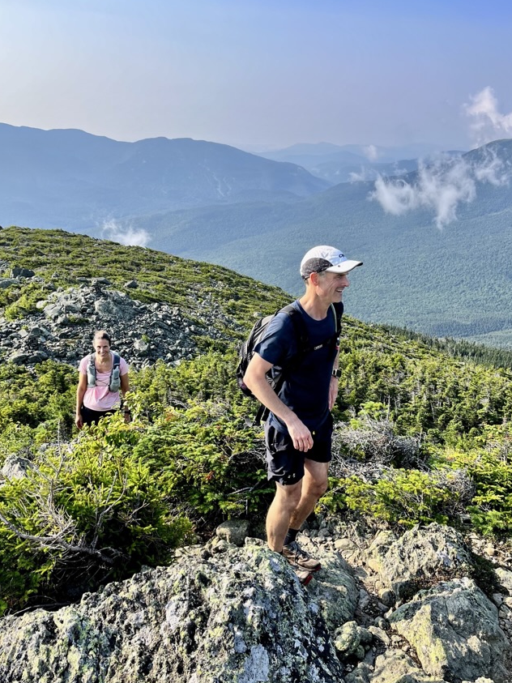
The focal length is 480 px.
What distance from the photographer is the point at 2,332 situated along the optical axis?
17685mm

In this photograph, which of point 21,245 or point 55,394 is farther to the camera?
point 21,245

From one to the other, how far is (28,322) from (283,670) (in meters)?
19.3

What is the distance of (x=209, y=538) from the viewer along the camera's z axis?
4593 mm

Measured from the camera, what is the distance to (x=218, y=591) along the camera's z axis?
7.79 feet

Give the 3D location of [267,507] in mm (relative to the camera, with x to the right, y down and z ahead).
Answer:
(107, 1584, 4730)

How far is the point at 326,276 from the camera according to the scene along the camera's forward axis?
131 inches

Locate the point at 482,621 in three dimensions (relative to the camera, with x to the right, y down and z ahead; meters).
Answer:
(1.54, 1.90, 3.47)

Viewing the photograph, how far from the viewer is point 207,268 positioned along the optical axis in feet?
178

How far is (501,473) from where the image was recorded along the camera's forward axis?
529cm

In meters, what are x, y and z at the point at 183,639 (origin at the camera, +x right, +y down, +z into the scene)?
(-0.33, 1.34, 2.25)

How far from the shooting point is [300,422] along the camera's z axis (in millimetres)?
3301

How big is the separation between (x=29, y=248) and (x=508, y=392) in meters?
38.8

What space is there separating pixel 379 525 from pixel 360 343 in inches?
1025

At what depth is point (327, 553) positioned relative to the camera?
431 cm

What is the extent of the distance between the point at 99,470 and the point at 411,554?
2618mm

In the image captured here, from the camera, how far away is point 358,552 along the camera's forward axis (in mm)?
4579

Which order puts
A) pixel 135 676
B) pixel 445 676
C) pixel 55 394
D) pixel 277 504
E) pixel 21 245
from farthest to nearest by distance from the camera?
pixel 21 245, pixel 55 394, pixel 277 504, pixel 445 676, pixel 135 676

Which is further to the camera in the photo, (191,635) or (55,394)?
(55,394)

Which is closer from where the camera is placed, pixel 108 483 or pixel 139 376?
pixel 108 483

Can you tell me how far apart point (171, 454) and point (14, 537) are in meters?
1.97

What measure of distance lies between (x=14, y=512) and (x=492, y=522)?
4150 millimetres

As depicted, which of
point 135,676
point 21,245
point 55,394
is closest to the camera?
point 135,676
